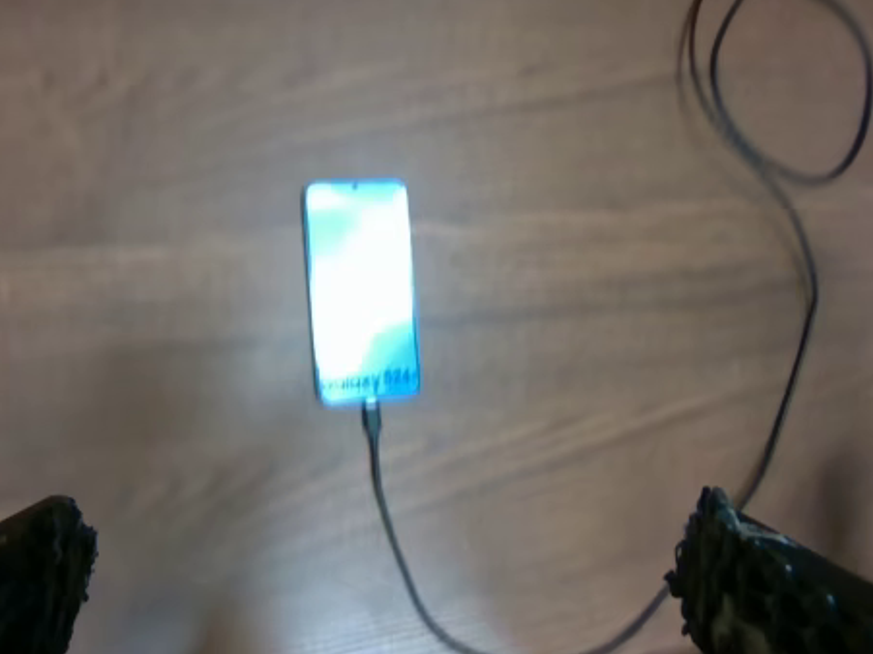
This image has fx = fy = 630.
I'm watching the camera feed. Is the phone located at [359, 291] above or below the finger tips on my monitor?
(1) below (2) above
2

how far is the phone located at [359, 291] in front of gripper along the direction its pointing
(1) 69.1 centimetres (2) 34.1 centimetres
2

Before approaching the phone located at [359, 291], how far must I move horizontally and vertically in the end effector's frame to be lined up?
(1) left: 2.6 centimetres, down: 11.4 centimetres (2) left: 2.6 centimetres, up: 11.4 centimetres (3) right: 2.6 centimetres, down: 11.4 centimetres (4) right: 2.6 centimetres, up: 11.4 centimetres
1

